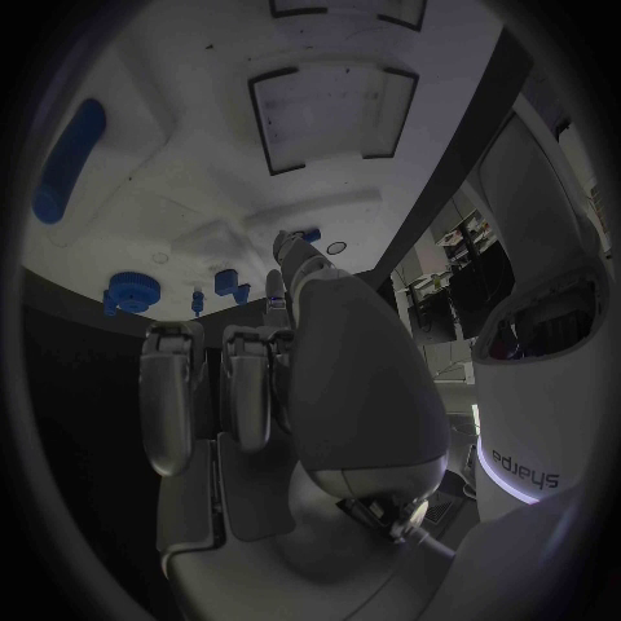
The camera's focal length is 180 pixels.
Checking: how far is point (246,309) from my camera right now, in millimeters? about 311 mm
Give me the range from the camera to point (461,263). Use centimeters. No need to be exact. about 179 cm
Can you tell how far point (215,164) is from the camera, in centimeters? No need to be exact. about 8 cm
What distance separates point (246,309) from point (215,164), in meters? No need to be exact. about 0.25 m
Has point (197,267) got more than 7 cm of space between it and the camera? yes
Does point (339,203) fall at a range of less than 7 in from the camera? yes
